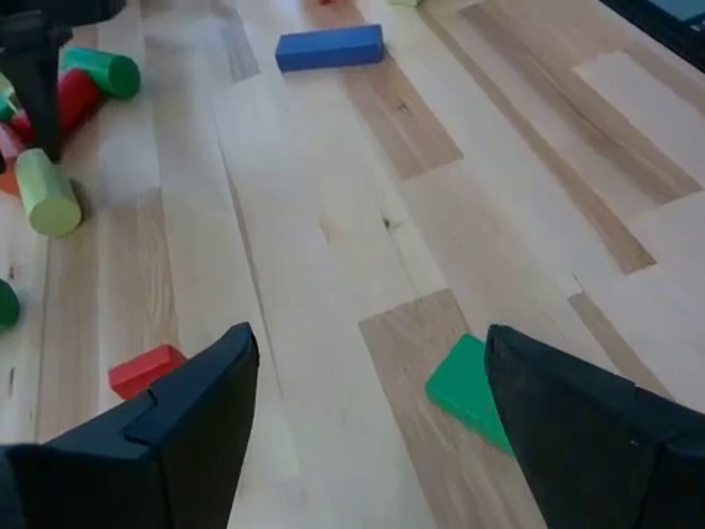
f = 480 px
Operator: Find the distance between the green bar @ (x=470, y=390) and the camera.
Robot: 7.2 inches
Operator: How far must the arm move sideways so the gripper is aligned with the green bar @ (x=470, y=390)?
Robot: 1.8 inches to the right
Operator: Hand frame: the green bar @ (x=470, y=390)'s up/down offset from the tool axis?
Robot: 2.0 inches down
